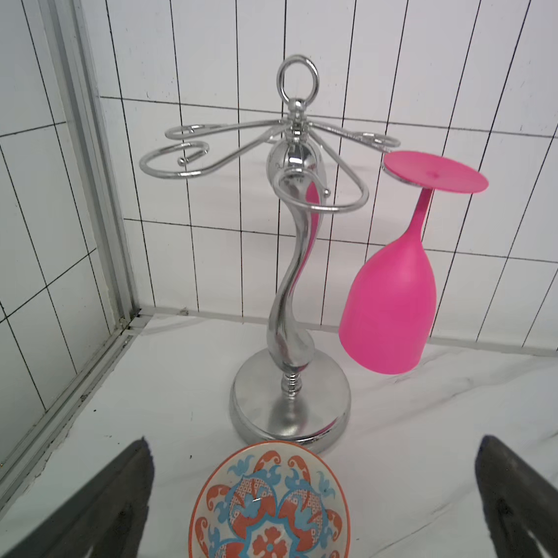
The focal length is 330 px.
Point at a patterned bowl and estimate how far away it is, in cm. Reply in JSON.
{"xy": [269, 503], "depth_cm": 29.9}
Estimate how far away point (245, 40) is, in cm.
38.8
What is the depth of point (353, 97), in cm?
40.5
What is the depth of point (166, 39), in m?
0.39
